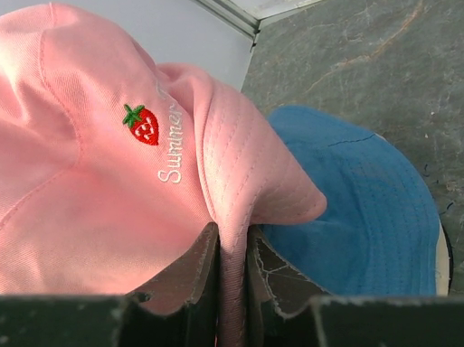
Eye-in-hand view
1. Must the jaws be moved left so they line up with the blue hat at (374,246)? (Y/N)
N.
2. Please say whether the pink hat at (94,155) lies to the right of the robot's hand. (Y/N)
N.
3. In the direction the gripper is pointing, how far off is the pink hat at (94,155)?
The pink hat at (94,155): 2.5 centimeters.
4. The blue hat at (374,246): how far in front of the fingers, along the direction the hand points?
Roughly 2.5 centimeters.
